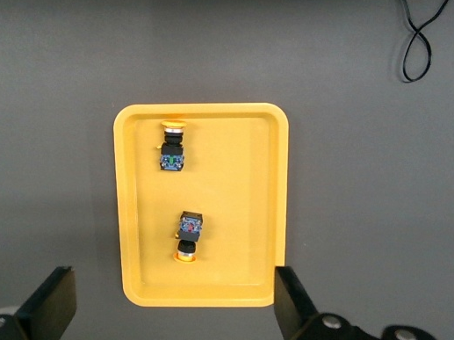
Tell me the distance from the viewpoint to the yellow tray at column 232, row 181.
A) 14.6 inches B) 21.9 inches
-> B) 21.9 inches
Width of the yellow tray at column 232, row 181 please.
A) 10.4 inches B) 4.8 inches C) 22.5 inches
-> A) 10.4 inches
